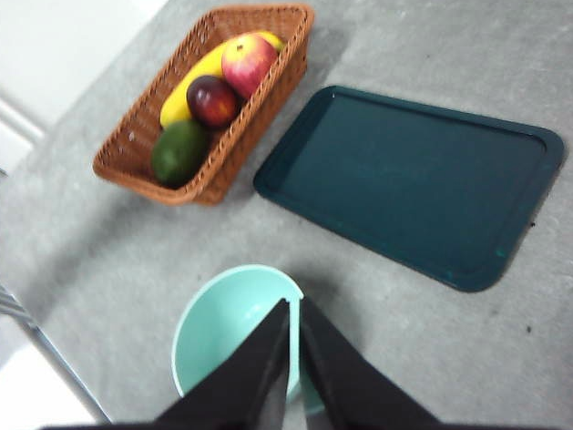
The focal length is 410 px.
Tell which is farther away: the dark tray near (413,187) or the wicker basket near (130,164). wicker basket
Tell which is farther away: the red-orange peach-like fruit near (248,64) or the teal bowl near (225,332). red-orange peach-like fruit
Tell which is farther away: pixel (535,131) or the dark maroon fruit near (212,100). dark maroon fruit near (212,100)
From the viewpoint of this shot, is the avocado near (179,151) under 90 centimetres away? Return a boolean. True
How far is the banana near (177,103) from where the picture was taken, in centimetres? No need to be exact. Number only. 52
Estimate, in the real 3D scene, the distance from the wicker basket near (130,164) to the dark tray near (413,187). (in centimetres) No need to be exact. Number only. 36
